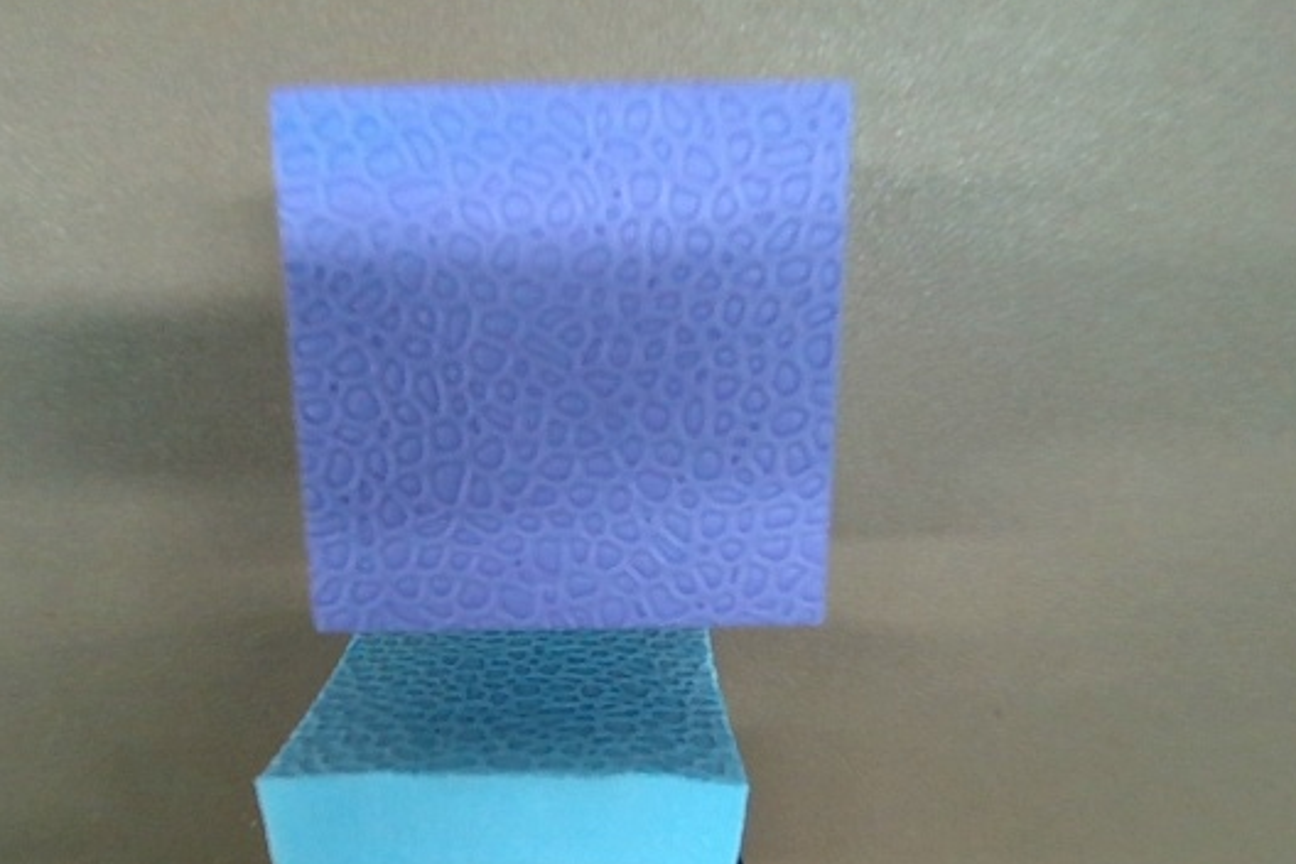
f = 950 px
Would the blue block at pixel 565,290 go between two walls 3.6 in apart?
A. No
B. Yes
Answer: B.
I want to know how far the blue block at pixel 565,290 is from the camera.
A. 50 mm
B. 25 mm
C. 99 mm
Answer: C.
